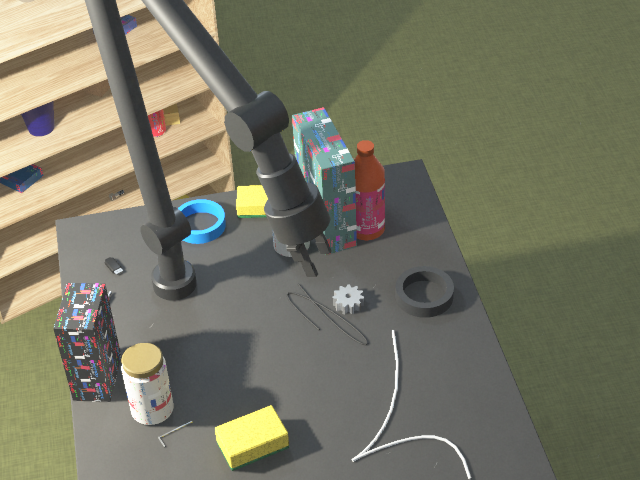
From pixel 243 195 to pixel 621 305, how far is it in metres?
1.233

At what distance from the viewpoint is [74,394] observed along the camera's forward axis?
80.46 inches

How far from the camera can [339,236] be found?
2.258 m

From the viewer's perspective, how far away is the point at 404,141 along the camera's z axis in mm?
3658

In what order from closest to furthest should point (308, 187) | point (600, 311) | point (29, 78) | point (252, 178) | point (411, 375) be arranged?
1. point (308, 187)
2. point (411, 375)
3. point (29, 78)
4. point (600, 311)
5. point (252, 178)

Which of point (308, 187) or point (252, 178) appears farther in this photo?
point (252, 178)

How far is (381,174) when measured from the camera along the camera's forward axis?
2.217 m

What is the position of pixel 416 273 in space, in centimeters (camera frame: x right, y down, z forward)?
(16.9, 5.9, 220.7)

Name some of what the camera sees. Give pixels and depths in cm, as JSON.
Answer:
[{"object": "box", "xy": [88, 341], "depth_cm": 195.0}]

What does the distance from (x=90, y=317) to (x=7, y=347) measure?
1271 mm

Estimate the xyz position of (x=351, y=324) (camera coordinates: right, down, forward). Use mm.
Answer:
(54, 144, 2151)

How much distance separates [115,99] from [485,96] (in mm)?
2012

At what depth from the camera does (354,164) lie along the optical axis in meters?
2.154

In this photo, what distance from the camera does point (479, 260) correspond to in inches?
129.73

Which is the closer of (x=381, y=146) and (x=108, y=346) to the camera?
(x=108, y=346)

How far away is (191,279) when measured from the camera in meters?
2.201

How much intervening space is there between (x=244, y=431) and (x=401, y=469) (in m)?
0.249

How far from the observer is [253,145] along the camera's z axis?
5.412 feet
